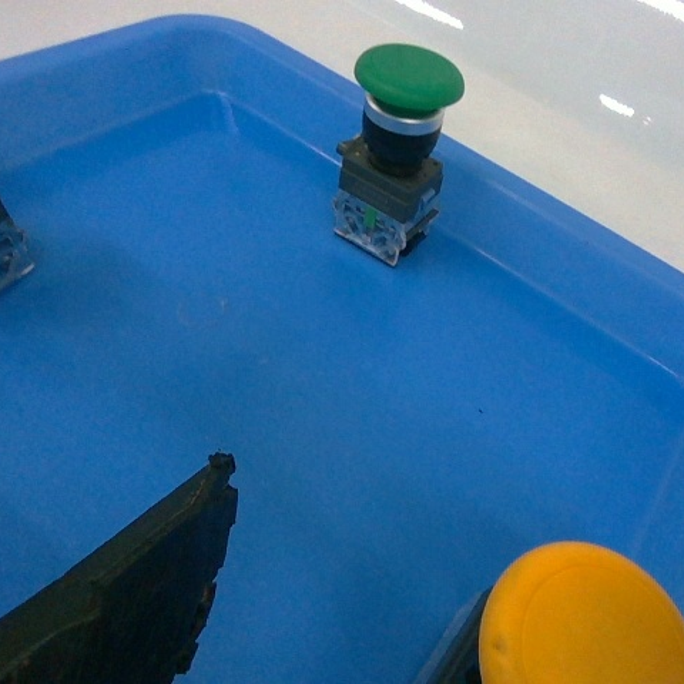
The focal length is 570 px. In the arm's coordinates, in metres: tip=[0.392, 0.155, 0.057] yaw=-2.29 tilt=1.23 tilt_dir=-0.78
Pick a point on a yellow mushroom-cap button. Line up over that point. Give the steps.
Yellow mushroom-cap button: at (587, 620)
Going straight down, the gripper lands at: (399, 599)
Gap right in the picture: about 0.020 m
Gap up in the picture: about -0.023 m
Picture right, in the arm's axes = (cos(yaw), sin(yaw)) = (cos(-2.29), sin(-2.29)) = (-0.659, -0.752)
Picture up, in the arm's axes = (-sin(yaw), cos(yaw)) = (0.752, -0.659)
Move = gap right * picture right + gap up * picture up = 0.020 * (-0.659, -0.752) + (-0.023) * (0.752, -0.659) = (-0.030, 0.000) m
Target = tip + move = (0.392, 0.155) + (-0.030, 0.000) = (0.362, 0.155) m
Length of the move = sqrt((-0.030)^2 + 0.000^2) = 0.030 m
Lined up before the move (within 0.02 m)? 0.030 >= 0.02, so no
